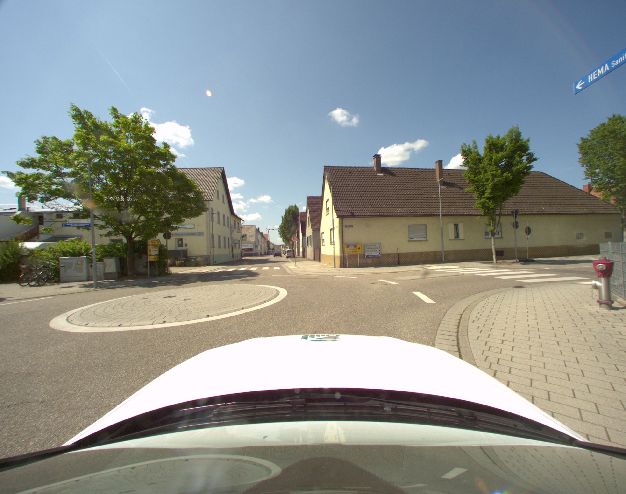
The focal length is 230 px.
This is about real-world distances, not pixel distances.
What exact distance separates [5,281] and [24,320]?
49.8 ft

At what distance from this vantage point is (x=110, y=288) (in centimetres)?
1161

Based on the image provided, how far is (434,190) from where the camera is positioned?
68.4ft

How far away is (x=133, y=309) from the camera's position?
595 cm

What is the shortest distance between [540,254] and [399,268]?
1463 cm

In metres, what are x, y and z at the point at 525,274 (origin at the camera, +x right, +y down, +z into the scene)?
(9.51, 1.31, 10.71)

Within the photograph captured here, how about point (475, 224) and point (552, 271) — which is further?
point (475, 224)

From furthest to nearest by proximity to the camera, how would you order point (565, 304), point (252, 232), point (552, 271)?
point (252, 232) > point (552, 271) > point (565, 304)

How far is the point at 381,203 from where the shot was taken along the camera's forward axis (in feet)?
61.5

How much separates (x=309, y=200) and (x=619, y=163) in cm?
2928

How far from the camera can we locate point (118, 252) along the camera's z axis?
1468 cm

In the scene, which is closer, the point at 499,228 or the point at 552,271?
the point at 552,271

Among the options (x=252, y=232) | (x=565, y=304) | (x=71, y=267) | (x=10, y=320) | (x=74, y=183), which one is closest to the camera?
(x=565, y=304)

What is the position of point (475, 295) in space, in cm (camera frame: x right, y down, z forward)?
(472, 147, 698)

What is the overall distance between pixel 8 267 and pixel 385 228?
24.9 m

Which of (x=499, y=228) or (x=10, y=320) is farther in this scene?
(x=499, y=228)

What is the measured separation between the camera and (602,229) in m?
21.7

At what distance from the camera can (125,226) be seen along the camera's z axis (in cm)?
1493

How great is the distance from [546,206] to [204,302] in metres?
28.3

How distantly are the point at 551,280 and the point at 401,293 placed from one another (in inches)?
264

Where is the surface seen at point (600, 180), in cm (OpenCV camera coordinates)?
(2294, -522, 1900)

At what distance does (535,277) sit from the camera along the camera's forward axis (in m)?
9.83

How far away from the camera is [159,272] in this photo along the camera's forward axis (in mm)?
16956
